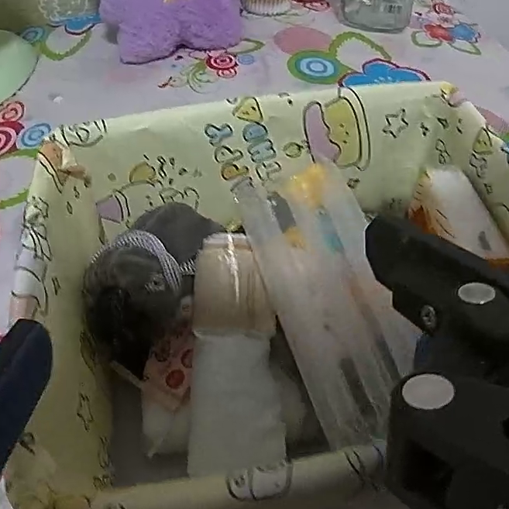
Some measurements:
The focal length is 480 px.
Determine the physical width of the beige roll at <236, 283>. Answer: It measures about 2.6 cm.
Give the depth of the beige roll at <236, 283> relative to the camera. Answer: Close to 17.3 cm.
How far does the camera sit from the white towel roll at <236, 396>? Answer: Maybe 15.9 cm.
